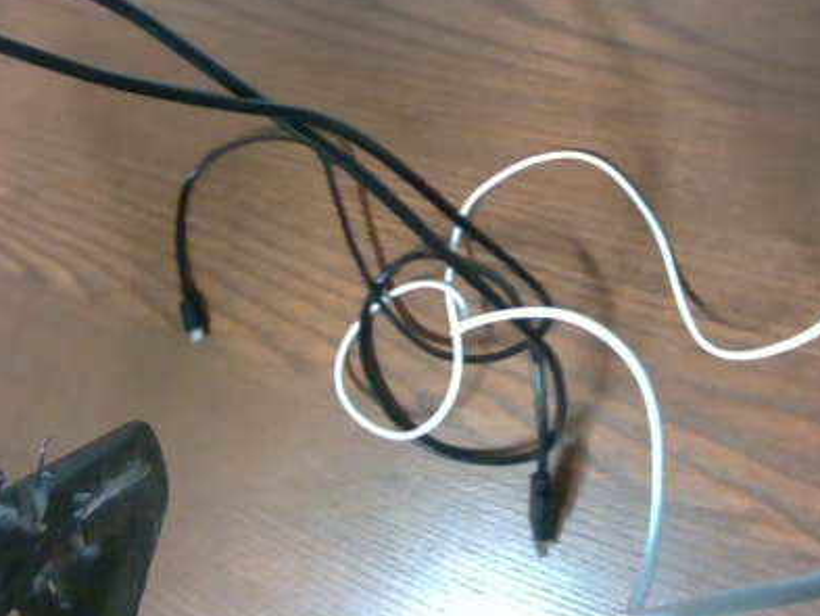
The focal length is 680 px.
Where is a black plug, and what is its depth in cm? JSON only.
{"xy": [543, 487], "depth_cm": 31.5}
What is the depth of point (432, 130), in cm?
38.1
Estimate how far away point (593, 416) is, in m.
0.319
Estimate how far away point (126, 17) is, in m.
0.480
